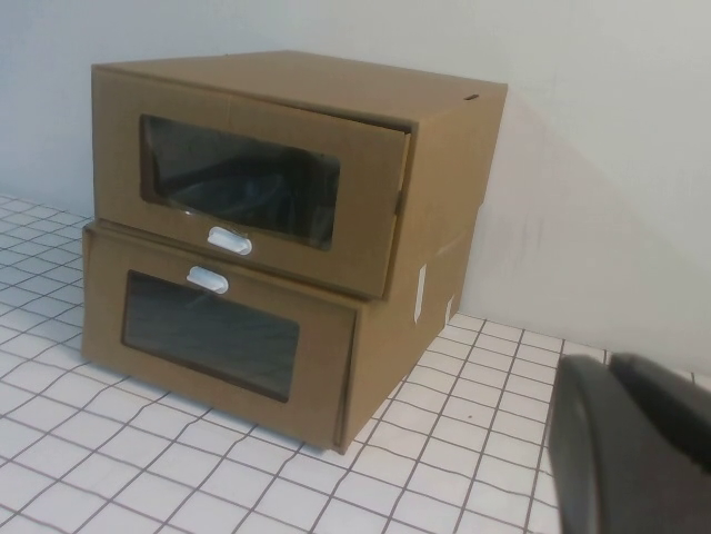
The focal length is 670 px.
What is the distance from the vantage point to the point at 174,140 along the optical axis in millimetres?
514

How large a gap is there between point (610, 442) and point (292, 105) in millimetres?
419

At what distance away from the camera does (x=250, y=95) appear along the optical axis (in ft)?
1.579

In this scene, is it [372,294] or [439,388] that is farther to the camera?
[439,388]

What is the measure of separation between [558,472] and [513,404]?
1.822 feet

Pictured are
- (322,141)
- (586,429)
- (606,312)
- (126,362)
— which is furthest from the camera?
(606,312)

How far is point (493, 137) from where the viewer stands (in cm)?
71.3

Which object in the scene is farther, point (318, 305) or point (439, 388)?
point (439, 388)

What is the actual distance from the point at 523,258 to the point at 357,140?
376 mm

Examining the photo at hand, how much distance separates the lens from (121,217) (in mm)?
555

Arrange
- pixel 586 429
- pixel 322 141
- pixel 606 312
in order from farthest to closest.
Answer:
pixel 606 312 → pixel 322 141 → pixel 586 429

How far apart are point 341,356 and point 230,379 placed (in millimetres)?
110

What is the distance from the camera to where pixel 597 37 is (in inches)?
26.36

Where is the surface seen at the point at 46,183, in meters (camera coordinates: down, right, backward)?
(-0.134, -0.438, -0.987)

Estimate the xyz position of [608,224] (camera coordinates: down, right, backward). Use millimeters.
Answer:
(-54, 281, -725)

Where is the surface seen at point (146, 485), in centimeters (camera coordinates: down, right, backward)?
(15.4, -14.6, -49.2)

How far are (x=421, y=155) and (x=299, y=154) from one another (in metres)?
0.087

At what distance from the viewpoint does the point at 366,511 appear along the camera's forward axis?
492 millimetres

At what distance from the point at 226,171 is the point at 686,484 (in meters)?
0.462

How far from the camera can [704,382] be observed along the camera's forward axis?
72.7 cm

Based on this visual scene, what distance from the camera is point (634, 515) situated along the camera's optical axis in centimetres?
6.8

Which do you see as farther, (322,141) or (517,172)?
(517,172)

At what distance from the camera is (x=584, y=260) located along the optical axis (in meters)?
0.747
